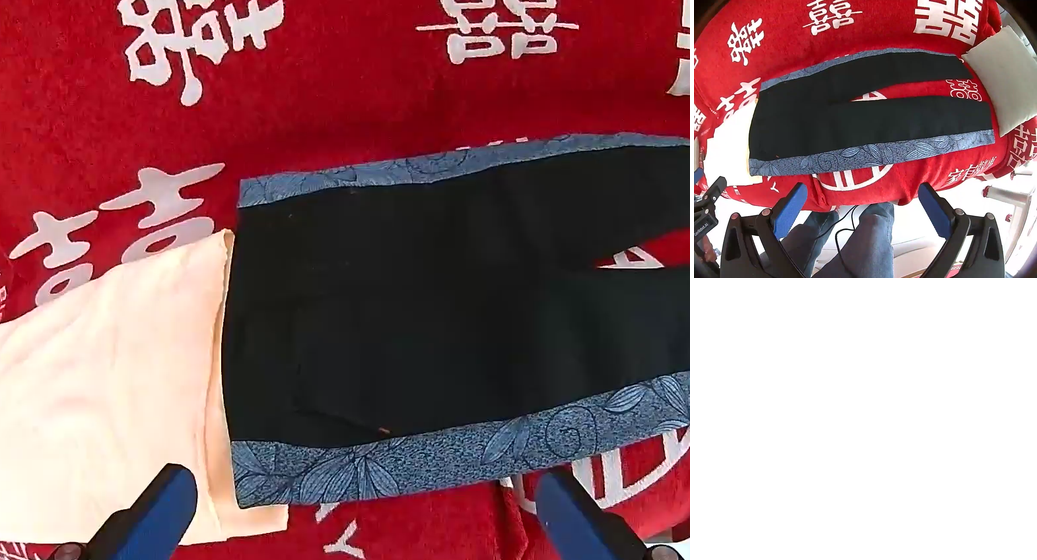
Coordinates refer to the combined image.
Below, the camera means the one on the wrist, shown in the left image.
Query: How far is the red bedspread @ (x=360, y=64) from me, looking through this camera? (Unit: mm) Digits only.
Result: 383
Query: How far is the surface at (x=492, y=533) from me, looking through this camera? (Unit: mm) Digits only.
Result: 283
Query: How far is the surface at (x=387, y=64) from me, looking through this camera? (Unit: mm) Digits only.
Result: 382
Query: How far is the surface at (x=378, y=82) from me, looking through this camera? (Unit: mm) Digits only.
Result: 402
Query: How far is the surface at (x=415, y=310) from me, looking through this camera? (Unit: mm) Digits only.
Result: 349
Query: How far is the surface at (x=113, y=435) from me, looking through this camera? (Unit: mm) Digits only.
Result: 357
